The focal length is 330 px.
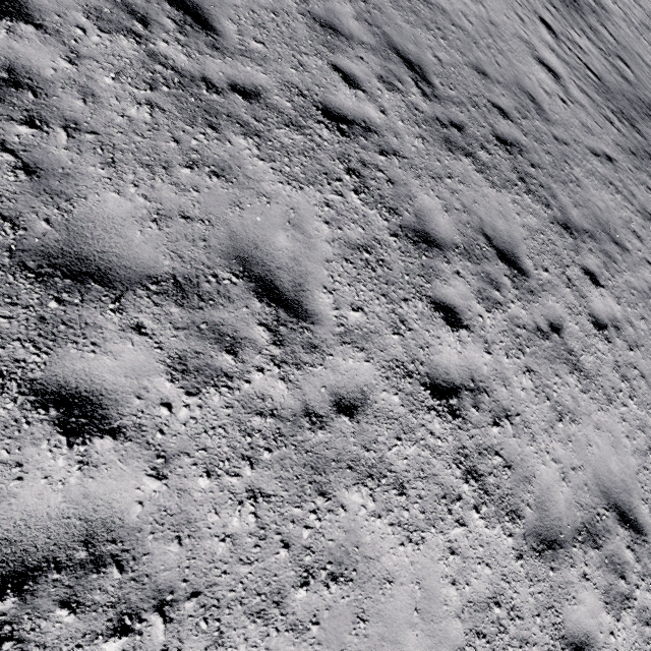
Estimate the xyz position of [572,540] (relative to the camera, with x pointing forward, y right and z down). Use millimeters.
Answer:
(4098, 3105, 2708)

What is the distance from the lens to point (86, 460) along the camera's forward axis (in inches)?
93.3

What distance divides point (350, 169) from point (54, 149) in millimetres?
3257

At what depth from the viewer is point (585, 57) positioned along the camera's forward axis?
38.7 ft

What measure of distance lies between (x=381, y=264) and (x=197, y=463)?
9.87 ft

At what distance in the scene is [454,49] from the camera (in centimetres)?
733

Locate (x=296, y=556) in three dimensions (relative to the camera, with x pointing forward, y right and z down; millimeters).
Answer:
(2758, -246, 1961)

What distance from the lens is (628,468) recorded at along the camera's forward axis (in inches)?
197

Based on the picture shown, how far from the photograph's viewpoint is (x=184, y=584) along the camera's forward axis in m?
2.39

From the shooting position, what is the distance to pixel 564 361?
16.9 feet

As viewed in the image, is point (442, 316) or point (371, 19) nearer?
point (442, 316)

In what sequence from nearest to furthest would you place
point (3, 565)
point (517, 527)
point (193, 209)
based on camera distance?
point (3, 565)
point (193, 209)
point (517, 527)

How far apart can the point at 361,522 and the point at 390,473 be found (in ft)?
1.73

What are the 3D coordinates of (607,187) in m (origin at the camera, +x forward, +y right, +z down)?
(8.25, 7.15, -3.49)

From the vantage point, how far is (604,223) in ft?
24.4

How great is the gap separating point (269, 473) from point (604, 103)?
1520cm

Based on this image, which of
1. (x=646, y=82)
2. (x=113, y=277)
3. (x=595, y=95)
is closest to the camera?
(x=113, y=277)

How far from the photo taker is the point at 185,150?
11.6 feet

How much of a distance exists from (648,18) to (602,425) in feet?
102

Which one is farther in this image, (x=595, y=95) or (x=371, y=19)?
(x=595, y=95)

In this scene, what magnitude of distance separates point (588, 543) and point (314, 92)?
23.6ft

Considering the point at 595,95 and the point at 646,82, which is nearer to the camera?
the point at 595,95

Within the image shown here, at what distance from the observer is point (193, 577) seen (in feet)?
7.96
